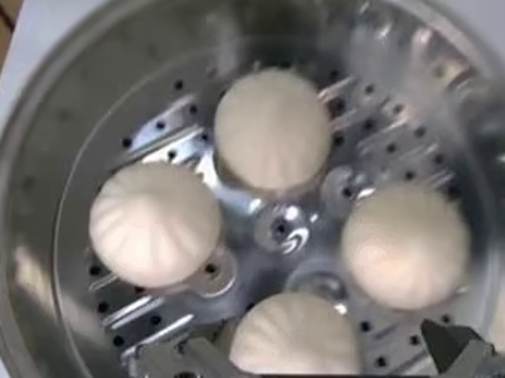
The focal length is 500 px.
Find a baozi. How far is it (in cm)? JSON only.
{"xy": [295, 329], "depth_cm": 26.9}
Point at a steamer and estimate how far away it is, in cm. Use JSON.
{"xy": [50, 162], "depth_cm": 28.9}
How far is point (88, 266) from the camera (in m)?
0.305
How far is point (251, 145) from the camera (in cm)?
30.0
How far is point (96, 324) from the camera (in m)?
0.295
